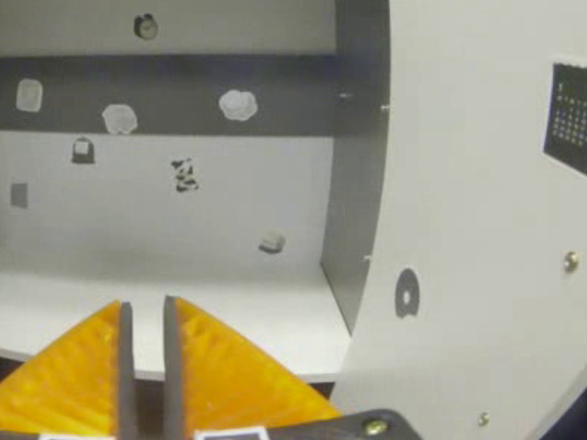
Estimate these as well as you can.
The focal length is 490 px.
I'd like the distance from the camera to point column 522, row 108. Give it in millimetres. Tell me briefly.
Estimated at 190 mm.
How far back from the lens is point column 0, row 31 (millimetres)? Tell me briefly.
I'd estimate 554 mm.
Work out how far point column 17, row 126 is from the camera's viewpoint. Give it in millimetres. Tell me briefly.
That's 618 mm.
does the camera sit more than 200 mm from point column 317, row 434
Nope
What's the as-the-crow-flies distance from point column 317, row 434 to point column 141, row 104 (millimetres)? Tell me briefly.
Approximately 628 mm.
